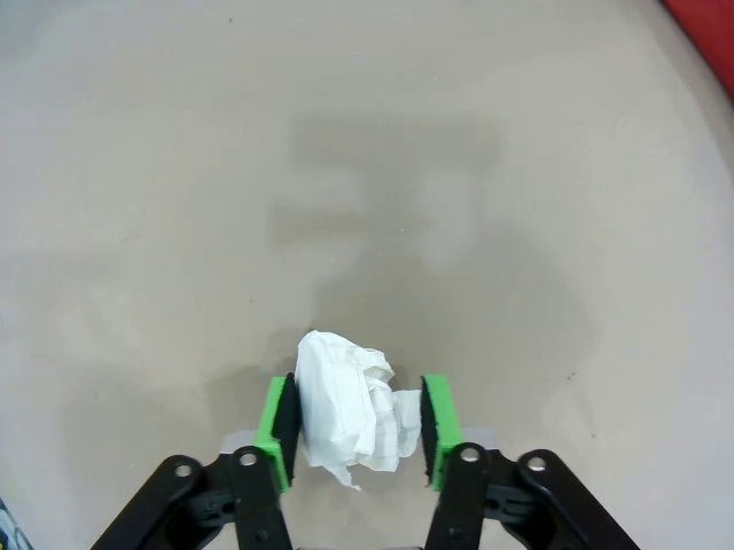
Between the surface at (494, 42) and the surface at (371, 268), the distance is 104 mm.
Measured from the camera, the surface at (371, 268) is 155 mm away.
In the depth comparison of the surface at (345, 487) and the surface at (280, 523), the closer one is the surface at (280, 523).
